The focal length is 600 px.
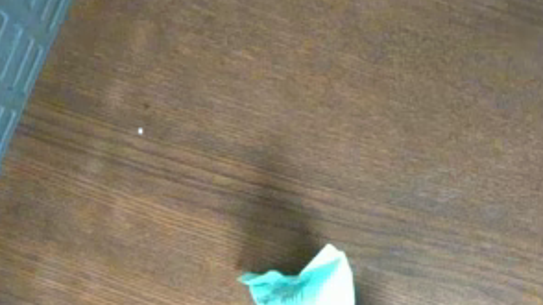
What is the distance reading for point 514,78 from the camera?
0.379 metres

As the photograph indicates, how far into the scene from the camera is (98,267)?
0.357 m

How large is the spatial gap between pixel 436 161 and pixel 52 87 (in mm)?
240

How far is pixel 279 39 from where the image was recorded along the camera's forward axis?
1.226 feet

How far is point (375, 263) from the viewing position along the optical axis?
36.5 centimetres

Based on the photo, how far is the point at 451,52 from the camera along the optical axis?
1.243 ft

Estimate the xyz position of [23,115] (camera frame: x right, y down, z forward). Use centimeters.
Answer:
(-14.9, -2.2, 35.9)

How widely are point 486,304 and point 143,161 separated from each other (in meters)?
0.224

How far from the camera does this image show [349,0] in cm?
37.8

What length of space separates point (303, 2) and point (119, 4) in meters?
0.116

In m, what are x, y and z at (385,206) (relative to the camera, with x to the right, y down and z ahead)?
(0.069, 0.032, 0.369)

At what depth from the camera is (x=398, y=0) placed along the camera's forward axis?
1.246ft

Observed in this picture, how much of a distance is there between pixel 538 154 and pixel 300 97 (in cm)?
15.4

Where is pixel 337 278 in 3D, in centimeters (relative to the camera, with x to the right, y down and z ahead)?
(3.5, 6.6, 32.3)

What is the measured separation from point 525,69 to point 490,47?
1.04 inches

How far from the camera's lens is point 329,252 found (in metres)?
0.341

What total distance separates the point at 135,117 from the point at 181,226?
7.2cm

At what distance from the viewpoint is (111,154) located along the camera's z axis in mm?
362
